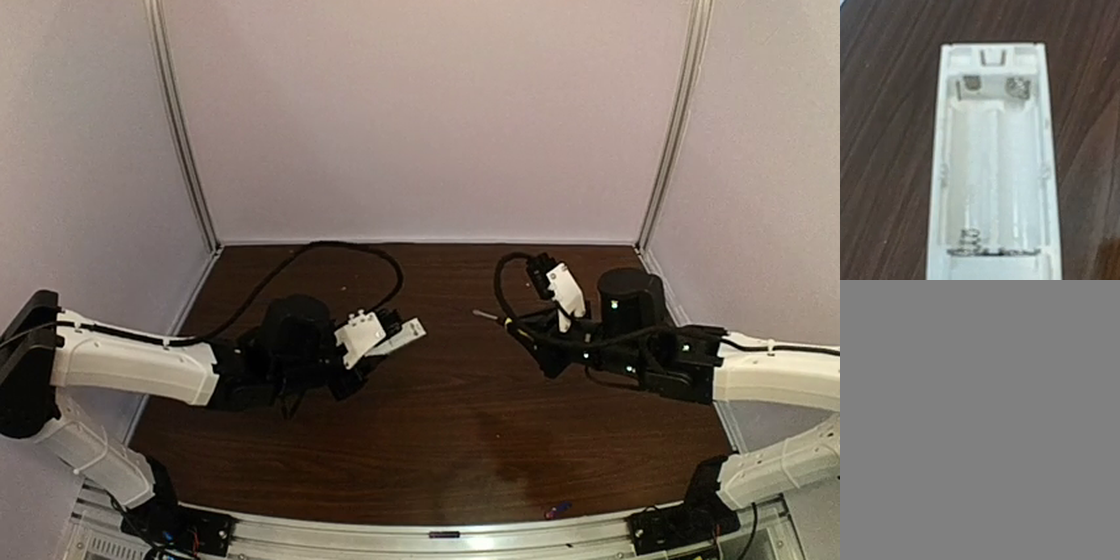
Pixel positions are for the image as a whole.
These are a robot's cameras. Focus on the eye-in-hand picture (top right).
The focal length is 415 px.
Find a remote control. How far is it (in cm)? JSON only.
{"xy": [992, 198], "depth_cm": 9.5}
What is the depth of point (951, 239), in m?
0.09
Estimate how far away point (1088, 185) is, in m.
0.24
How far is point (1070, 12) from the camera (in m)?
0.31
